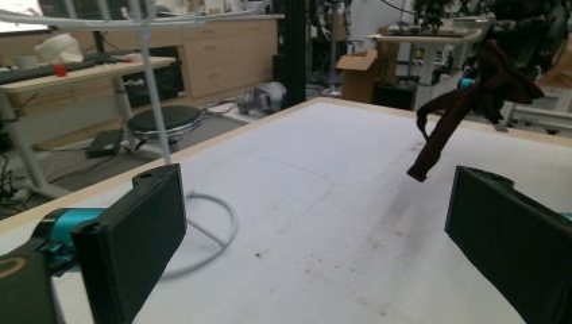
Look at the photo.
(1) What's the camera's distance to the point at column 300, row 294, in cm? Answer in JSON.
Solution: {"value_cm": 24.3}
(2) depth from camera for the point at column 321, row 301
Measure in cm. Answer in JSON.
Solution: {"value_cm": 23.7}
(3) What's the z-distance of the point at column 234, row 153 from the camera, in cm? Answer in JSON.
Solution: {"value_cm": 49.0}
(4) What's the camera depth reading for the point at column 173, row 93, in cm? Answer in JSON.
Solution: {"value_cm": 277.8}
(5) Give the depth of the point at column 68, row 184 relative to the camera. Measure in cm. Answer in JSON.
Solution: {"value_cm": 171.4}
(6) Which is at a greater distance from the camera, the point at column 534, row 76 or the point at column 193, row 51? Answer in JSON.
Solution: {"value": "point at column 193, row 51"}
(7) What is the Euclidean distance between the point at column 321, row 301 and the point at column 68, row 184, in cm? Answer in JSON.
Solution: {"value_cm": 197.9}
